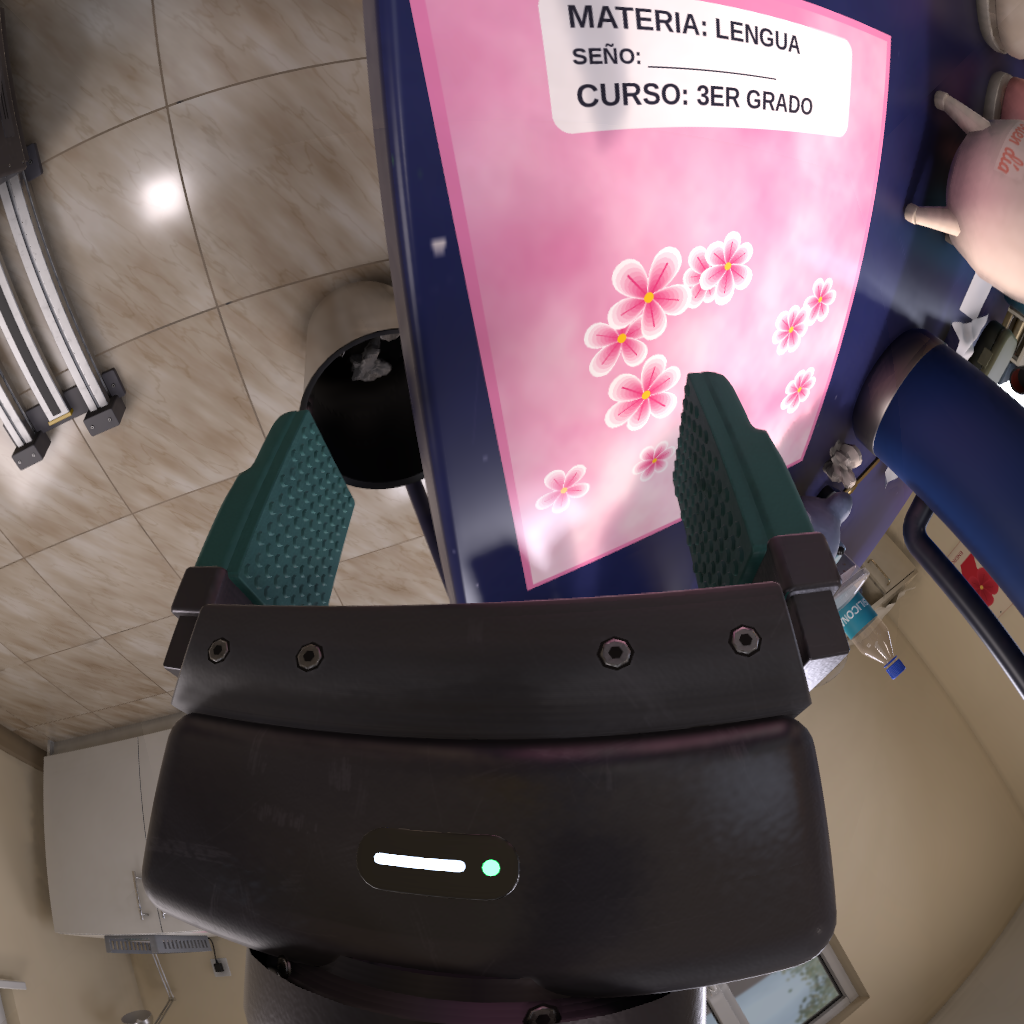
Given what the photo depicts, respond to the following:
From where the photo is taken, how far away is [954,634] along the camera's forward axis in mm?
1784

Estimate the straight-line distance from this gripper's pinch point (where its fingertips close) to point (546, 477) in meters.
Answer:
0.06

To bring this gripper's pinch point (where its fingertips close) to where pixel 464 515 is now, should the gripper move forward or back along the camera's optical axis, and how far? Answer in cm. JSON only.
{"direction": "forward", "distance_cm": 5.9}

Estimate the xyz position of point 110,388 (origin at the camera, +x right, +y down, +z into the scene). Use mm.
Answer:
(-739, -227, 690)

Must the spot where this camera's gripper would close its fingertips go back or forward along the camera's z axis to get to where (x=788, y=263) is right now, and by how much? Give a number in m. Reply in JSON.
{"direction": "forward", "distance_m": 0.030}

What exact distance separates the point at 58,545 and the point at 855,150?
1.42 m

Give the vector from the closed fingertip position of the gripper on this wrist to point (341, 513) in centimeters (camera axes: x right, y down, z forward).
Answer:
(-4.5, 1.9, 0.7)

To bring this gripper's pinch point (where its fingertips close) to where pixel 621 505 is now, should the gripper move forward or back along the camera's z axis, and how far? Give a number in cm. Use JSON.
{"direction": "forward", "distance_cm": 9.5}

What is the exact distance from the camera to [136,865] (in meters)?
1.00

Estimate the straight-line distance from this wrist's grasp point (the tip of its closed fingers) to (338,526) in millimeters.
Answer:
51

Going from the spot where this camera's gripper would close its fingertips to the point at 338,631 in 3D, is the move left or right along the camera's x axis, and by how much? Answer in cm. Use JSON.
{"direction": "left", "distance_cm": 2.2}

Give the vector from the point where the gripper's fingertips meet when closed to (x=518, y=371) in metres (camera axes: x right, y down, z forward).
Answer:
(0.005, -0.026, 0.022)

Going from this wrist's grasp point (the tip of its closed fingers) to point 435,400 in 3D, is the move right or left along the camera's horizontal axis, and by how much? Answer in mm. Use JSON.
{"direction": "left", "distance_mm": 20}

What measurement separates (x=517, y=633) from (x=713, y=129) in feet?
0.50

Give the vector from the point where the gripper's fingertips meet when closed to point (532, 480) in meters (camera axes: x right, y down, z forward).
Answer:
(0.011, 0.006, 0.060)

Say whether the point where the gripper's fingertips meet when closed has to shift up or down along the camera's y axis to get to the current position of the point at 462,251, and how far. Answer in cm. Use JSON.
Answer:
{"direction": "up", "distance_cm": 5.0}

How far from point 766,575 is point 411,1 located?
0.14 meters

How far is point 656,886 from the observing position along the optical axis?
0.04 m

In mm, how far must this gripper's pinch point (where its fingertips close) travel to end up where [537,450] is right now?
51

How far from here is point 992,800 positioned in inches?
54.37
